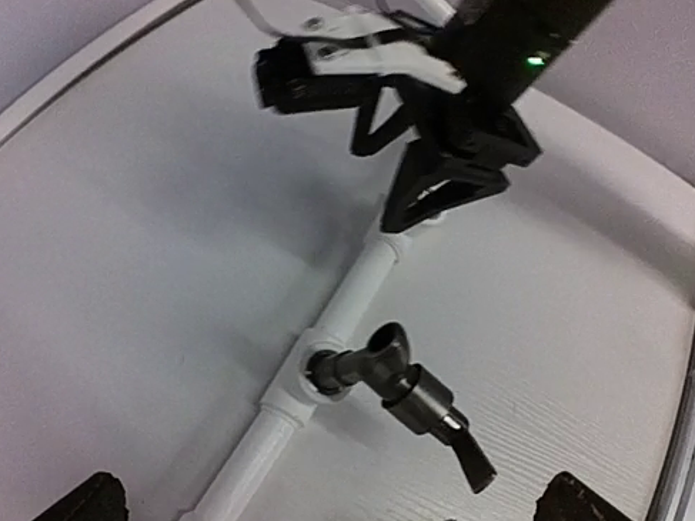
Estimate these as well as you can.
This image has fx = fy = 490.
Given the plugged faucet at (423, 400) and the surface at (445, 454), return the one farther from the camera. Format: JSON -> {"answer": "surface at (445, 454)"}
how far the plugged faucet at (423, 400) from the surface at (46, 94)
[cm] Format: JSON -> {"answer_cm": 47.6}
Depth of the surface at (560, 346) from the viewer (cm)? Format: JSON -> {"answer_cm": 36.8}
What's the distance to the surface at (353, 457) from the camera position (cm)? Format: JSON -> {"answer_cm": 31.1}
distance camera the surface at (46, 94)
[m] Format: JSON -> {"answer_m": 0.429}
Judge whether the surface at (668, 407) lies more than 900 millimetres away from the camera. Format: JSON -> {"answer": false}
